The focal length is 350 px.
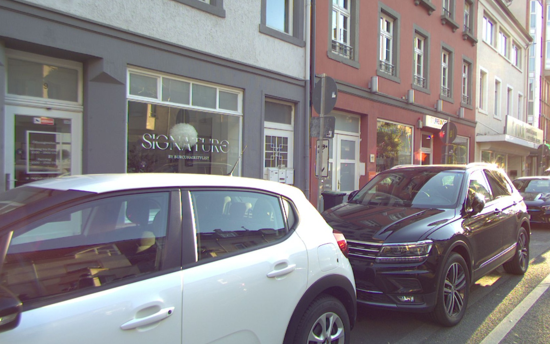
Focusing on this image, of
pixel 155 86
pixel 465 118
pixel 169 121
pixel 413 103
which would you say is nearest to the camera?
pixel 155 86

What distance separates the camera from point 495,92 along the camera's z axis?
60.2ft

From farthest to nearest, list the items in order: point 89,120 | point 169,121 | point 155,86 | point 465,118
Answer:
point 465,118
point 169,121
point 155,86
point 89,120

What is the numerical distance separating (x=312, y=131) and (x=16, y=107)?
14.6 ft

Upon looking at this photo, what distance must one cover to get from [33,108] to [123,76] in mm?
1359

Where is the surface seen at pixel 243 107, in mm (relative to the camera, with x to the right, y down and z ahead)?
(-656, -1317, 7443)

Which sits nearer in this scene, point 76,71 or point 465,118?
point 76,71

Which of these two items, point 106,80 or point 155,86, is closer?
point 106,80

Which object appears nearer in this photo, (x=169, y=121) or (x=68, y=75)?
(x=68, y=75)

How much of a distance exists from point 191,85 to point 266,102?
1.90 meters

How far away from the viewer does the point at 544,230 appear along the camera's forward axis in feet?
29.7

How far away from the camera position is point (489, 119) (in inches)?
696

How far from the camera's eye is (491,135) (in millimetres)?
16283

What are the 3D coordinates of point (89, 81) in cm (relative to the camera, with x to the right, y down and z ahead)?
(-289, -135, 555)

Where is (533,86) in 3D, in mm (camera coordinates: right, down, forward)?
(18594, -5937, 24631)

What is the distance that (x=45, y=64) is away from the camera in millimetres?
5612

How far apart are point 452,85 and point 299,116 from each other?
958 cm

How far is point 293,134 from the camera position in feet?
28.0

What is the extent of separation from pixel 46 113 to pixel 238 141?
3440 millimetres

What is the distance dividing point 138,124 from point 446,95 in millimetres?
11790

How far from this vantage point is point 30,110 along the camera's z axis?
5.37 m

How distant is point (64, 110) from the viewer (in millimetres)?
5687

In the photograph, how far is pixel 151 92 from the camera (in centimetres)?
617
